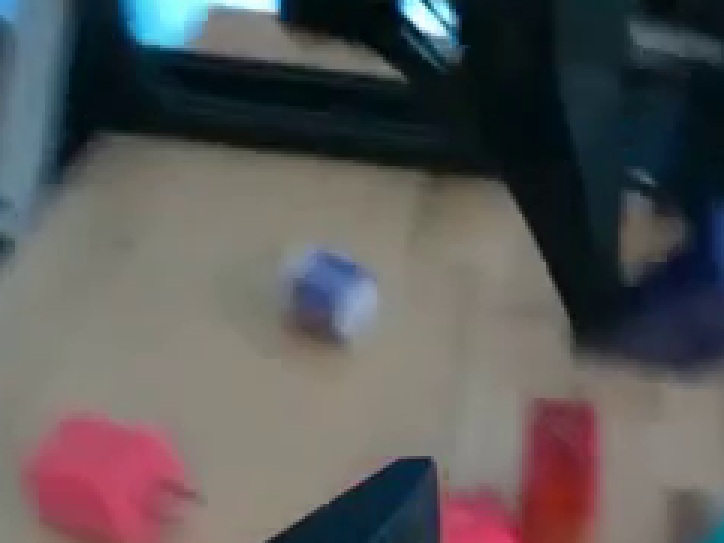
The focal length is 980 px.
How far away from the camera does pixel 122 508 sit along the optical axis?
363 mm

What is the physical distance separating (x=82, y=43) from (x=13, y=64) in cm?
4.4

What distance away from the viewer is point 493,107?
0.765 ft

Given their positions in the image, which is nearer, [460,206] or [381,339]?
[381,339]

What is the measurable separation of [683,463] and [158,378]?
23.0 centimetres

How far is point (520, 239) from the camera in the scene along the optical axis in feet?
1.741

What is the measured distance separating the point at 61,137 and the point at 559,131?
0.419 metres

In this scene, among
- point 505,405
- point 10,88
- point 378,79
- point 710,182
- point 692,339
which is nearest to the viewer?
point 692,339

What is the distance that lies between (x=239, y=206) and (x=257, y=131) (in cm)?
6.1

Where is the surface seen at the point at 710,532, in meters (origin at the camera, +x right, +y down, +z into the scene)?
(0.140, 0.106, 0.372)

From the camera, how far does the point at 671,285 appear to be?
0.184 meters

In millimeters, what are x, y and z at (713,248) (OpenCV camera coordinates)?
(64, -5, 172)

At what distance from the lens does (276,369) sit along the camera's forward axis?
454mm

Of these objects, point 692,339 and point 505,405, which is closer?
point 692,339

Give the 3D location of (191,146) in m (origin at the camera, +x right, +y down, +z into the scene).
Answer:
(-0.092, -0.071, 0.600)

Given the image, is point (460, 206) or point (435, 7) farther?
point (460, 206)

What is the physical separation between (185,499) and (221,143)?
10.35 inches

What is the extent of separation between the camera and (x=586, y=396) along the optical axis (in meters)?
0.435

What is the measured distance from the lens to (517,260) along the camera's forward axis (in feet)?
1.695

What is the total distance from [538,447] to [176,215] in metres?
0.276

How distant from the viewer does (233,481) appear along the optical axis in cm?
40.2

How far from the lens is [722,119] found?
0.245m

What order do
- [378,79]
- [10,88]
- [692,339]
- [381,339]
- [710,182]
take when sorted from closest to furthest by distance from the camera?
[692,339]
[710,182]
[381,339]
[10,88]
[378,79]
